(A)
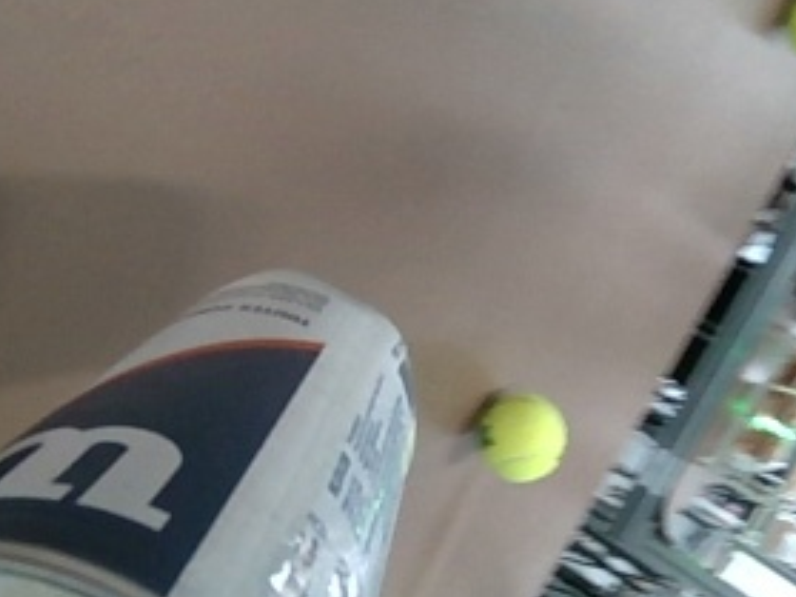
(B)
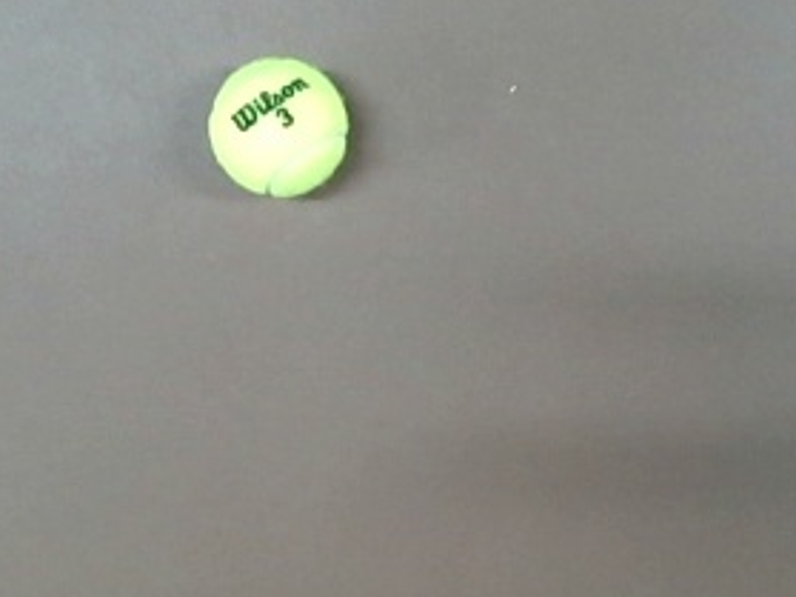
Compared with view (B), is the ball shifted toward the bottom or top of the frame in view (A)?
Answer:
bottom
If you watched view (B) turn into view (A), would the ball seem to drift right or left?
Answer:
right
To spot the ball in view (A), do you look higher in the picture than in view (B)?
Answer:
no
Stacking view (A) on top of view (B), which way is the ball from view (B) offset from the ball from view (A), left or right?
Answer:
left
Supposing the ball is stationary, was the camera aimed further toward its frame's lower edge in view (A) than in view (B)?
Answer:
no
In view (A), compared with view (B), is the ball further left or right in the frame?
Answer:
right
